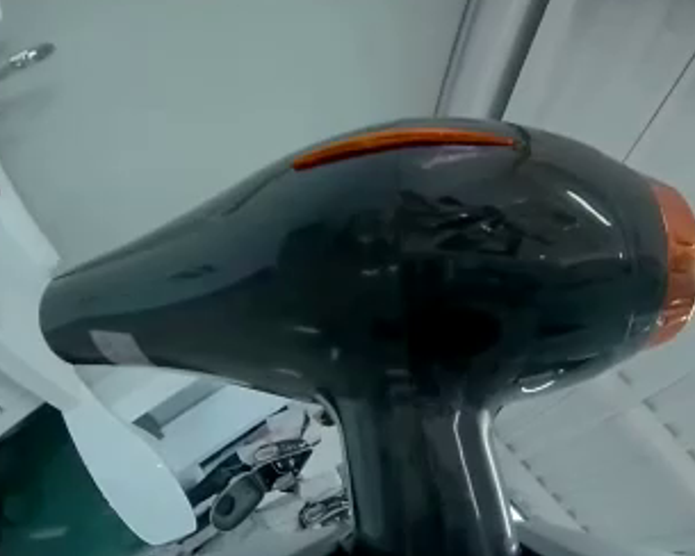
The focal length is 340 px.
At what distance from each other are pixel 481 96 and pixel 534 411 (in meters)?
2.309

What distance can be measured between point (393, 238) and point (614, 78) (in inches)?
74.79

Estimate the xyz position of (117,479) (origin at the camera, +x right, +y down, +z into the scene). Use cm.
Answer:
(-114.5, 87.1, 136.4)

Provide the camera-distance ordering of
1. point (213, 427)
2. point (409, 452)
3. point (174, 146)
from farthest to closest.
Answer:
point (213, 427) → point (174, 146) → point (409, 452)

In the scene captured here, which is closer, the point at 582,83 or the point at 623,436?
the point at 582,83

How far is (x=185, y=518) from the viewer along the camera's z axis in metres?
1.539

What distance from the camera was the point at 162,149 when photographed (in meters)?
1.109

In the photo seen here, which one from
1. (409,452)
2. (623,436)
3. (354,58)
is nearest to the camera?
(409,452)

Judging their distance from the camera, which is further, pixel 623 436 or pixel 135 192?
pixel 623 436

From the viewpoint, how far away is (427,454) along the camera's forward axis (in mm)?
76

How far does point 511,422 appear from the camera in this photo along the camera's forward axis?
2.674 meters

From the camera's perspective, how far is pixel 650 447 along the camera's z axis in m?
1.486

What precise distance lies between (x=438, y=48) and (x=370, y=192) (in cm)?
181.8

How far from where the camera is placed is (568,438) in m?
2.127

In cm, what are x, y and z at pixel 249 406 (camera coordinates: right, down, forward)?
(-75.2, 91.9, 244.6)

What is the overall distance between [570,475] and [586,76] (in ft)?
9.556

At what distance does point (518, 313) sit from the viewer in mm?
78

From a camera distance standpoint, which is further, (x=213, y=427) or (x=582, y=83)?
(x=213, y=427)

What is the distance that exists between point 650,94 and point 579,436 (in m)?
2.280

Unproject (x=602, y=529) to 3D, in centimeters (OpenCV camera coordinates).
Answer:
(222.4, 217.3, 196.6)

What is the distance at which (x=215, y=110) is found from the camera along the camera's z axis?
44.96 inches

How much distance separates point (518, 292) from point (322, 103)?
1.490m

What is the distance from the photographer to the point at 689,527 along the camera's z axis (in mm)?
1226
